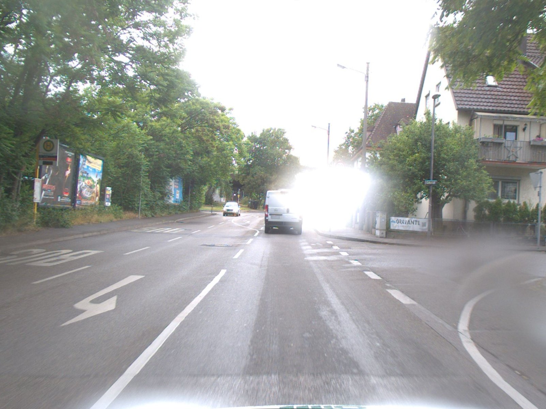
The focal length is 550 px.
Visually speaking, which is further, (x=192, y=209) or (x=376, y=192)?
(x=192, y=209)

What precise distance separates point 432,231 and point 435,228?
1.36 meters

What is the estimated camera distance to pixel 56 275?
1159cm

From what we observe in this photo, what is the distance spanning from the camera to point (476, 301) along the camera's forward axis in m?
9.09

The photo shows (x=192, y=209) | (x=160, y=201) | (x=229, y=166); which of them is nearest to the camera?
(x=160, y=201)

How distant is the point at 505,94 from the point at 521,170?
4.02 metres

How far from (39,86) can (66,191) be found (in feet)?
18.9

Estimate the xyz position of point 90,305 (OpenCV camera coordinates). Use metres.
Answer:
(-2.72, 1.44, 8.33)

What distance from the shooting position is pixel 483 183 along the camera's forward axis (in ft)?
86.8

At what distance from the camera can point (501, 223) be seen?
23.8 meters

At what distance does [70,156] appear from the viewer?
26.0 metres

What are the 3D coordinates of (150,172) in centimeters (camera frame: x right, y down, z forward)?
(-881, -220, 4007)

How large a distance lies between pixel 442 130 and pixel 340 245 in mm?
7559

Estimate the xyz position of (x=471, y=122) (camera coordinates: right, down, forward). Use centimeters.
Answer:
(1011, -400, 2776)

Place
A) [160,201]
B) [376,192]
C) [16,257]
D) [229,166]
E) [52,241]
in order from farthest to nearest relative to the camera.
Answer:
1. [229,166]
2. [160,201]
3. [376,192]
4. [52,241]
5. [16,257]

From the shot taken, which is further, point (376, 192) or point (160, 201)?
point (160, 201)

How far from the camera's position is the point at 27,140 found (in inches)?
790

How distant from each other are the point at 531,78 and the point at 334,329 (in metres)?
10.8

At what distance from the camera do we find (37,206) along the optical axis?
2187 cm

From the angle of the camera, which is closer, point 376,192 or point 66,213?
point 66,213

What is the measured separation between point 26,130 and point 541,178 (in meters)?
23.8

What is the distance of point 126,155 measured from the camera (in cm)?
3294

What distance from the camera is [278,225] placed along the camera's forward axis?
28.6 meters
